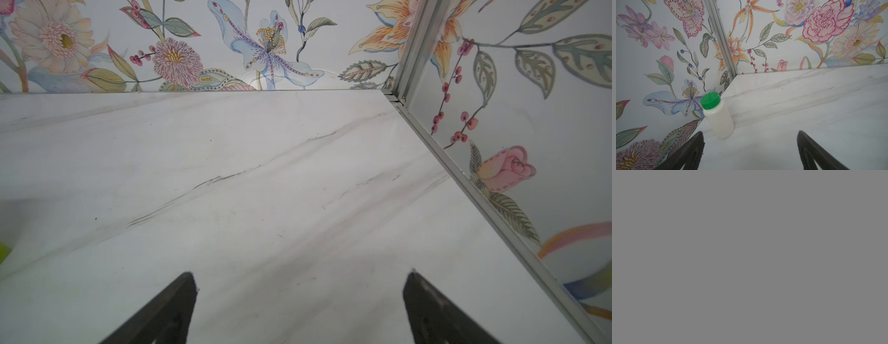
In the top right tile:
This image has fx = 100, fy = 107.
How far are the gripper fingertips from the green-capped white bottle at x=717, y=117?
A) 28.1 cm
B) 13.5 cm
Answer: B) 13.5 cm
